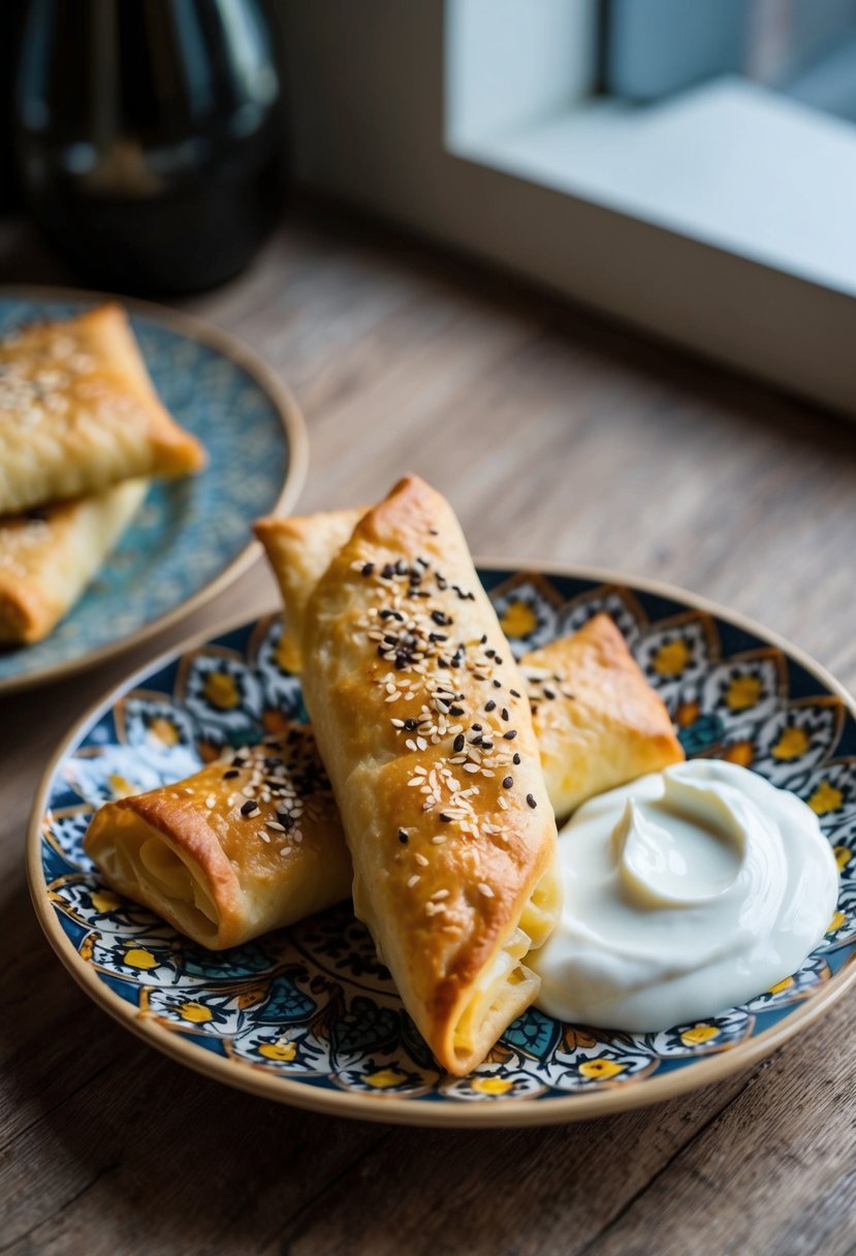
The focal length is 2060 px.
Q1. I'm wondering whether the baked phyllo pastry at (429, 771) is less wide than 90 millimeters.
A1. yes

Q2. Grasp planning: width of the dollop of white yogurt? Roughly is fine.
A2. 72 millimeters

Q3. If I'm looking through this camera, how far away is the dollop of white yogurt? Roughly is fine.
A3. 437 millimeters

